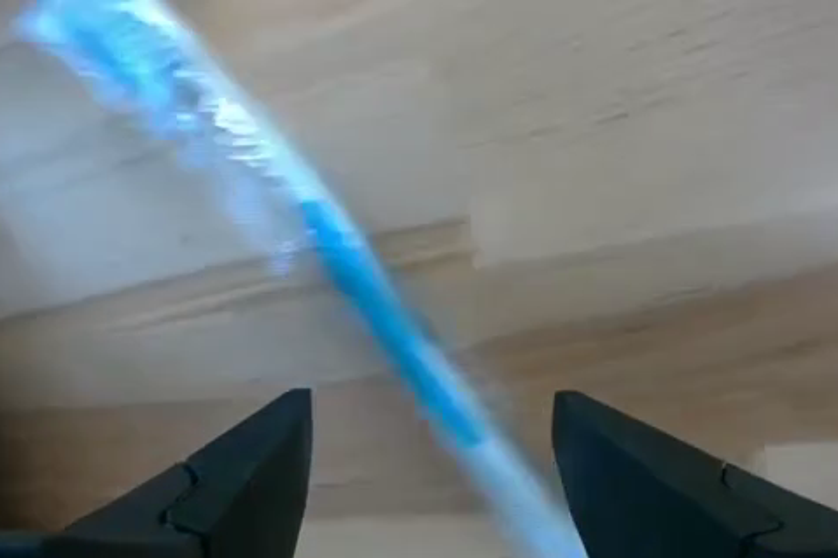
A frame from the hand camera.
With respect to the gripper, is the toothbrush located on the left or on the right?
A) left B) right
A
Looking at the wrist feed, should the fingers be moved up or down to point at the toothbrush?
A) down B) up
B
how far away is the toothbrush from the camera in this shot
A) 12.5 cm B) 5.9 cm
A
